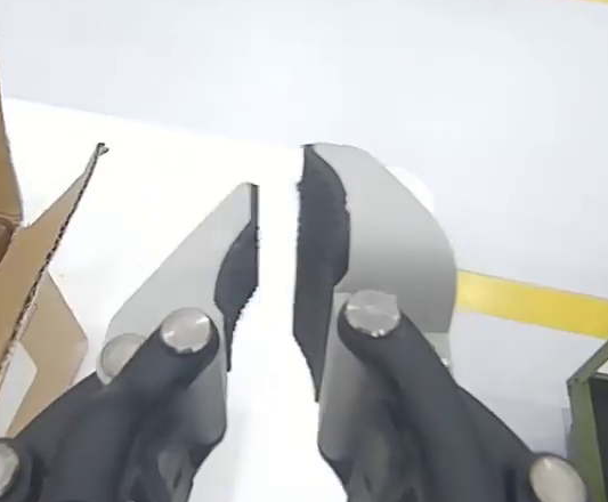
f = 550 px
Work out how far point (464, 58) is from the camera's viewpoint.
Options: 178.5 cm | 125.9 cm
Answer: 178.5 cm
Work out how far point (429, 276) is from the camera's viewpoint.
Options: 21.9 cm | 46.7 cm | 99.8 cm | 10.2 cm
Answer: 10.2 cm
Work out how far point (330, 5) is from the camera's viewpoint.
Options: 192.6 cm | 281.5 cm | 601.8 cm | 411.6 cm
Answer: 192.6 cm
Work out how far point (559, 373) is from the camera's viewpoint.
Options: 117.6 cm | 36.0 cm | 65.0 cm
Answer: 117.6 cm
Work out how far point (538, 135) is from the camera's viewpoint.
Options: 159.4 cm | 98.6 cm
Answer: 159.4 cm
